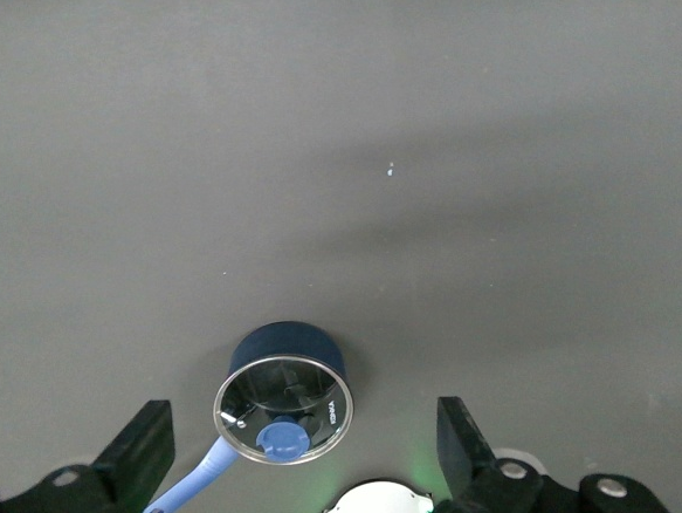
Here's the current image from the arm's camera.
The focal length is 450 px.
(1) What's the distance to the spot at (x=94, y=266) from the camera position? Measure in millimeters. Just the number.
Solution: 561
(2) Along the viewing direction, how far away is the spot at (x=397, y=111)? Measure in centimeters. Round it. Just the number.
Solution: 51
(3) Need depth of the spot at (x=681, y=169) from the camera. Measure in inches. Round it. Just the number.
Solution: 22
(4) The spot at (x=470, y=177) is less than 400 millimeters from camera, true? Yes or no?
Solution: no
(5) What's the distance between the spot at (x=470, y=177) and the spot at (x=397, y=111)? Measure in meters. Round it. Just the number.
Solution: 0.12
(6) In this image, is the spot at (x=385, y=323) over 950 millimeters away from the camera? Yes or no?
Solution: no
